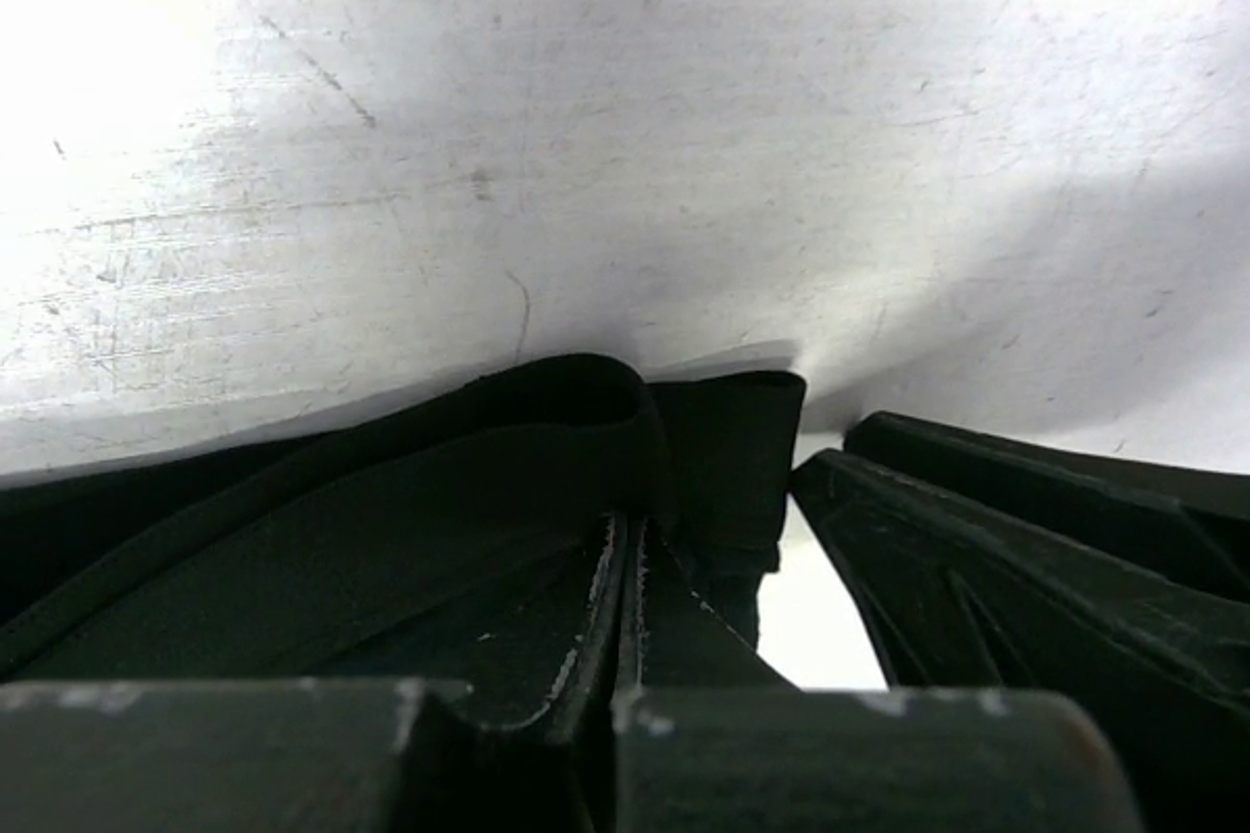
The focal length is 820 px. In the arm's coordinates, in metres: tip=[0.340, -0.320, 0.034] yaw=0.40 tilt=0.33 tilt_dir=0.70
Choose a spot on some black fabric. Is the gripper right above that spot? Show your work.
Black fabric: pixel (276, 559)
Where the gripper would land: (610, 460)
Gap right in the image: about -0.059 m
Gap up in the image: about 0.013 m, ignoring height (the point only appears below the landing spot because of the viewpoint)
Image right, in the arm's axes = (cos(yaw), sin(yaw)) = (cos(0.40), sin(0.40)) = (0.921, 0.389)
Image up, in the arm's axes = (-sin(yaw), cos(yaw)) = (-0.389, 0.921)
Move = gap right * image right + gap up * image up = -0.059 * (0.921, 0.389) + 0.013 * (-0.389, 0.921) = (-0.059, -0.011) m
Goal = tip + move = (0.340, -0.320) + (-0.059, -0.011) = (0.281, -0.331) m
Length of the move = sqrt((-0.059)^2 + (-0.011)^2) = 0.060 m
Lined up (within 0.02 m)? 0.060 >= 0.02, so no
